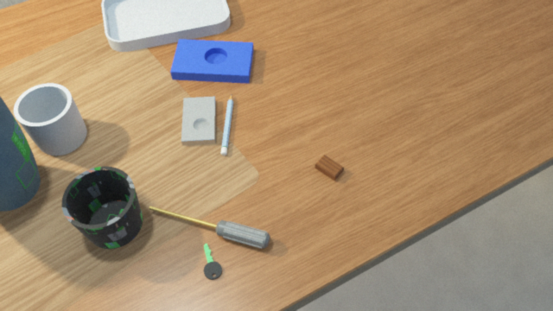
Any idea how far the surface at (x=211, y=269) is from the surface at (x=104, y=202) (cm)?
15

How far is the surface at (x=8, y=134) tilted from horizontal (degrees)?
89

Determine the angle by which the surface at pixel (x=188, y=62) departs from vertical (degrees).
90

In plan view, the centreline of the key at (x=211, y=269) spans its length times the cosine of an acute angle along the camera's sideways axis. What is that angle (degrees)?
81

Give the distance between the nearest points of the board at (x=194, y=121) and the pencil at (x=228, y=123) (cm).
1

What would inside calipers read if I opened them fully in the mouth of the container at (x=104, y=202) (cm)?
6

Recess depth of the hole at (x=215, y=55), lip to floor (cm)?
1

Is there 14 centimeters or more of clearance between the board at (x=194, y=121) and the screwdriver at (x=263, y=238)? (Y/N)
N

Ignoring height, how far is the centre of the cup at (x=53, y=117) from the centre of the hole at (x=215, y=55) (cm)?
23

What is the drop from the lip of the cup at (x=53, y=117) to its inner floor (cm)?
6

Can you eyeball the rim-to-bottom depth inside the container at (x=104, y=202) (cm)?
6

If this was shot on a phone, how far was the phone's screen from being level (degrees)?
34

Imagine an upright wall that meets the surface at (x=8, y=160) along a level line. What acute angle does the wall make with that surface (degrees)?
3

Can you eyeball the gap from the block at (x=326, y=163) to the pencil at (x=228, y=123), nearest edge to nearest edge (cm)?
11

